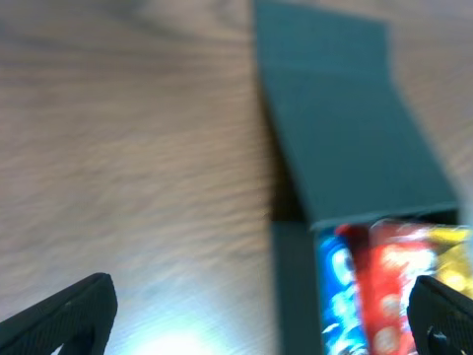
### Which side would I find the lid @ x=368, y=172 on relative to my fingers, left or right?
Right.

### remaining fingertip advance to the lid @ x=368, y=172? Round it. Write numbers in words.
Twenty-one centimetres.

